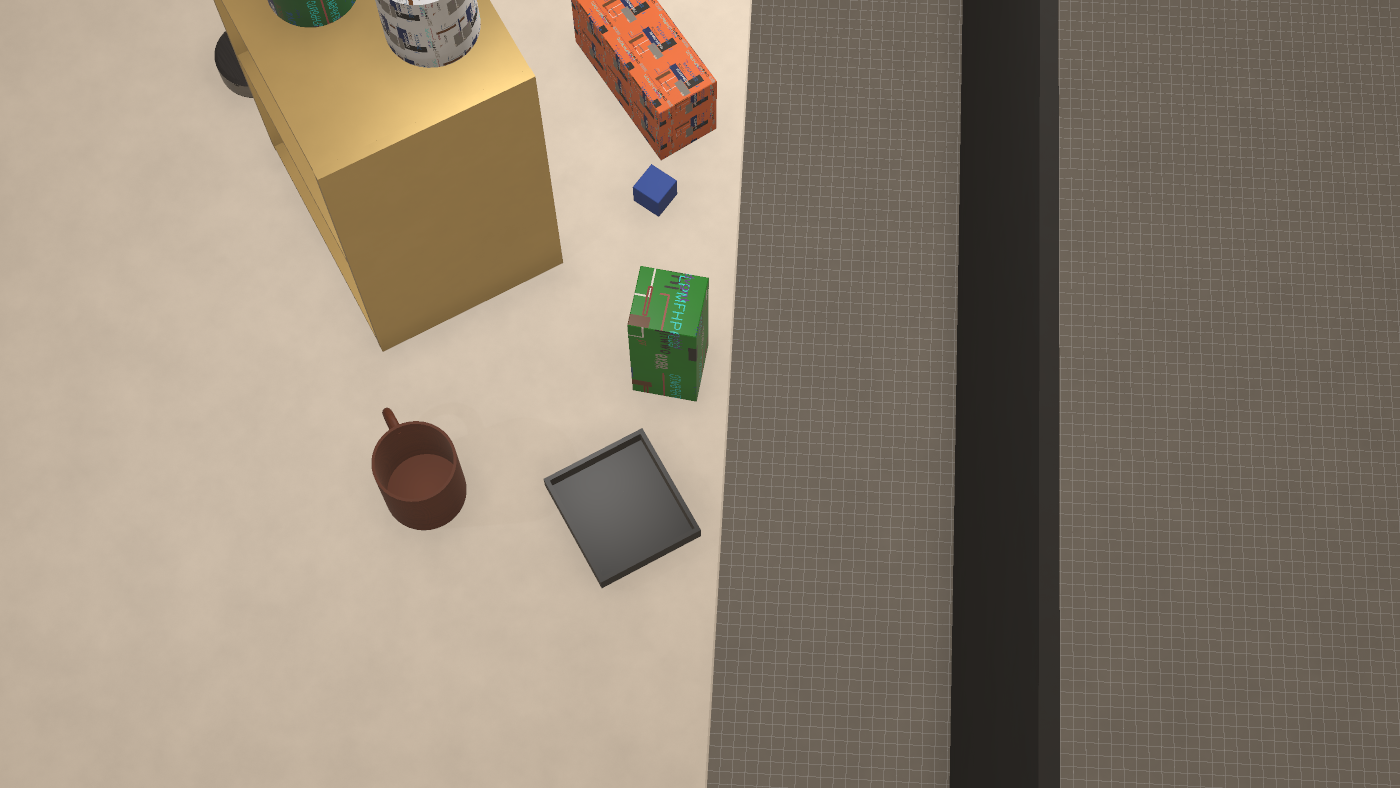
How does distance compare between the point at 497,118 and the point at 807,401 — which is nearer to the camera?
the point at 497,118

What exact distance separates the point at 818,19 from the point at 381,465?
1.289 meters

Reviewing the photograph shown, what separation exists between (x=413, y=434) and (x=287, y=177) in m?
0.369

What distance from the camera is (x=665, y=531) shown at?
2183mm

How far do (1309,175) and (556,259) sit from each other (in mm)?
1313

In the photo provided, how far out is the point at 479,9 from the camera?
1.938 metres

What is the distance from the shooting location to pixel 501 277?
2.247 metres

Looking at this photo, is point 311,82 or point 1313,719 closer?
point 311,82

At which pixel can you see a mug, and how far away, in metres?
(418, 473), 2.205 metres

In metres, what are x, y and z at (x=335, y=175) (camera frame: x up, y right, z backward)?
(0.195, -0.325, -1.885)

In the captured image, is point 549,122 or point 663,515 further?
point 549,122

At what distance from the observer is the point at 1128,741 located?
277.1cm

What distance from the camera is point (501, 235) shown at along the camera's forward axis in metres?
2.159

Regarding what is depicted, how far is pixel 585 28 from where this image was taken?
7.608 feet

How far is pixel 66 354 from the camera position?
225.7 cm

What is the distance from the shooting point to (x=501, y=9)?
94.76 inches

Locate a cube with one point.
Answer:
[655, 190]

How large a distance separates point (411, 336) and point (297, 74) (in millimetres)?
418

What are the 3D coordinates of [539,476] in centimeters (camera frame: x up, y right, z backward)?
(-8.6, -16.8, -220.8)
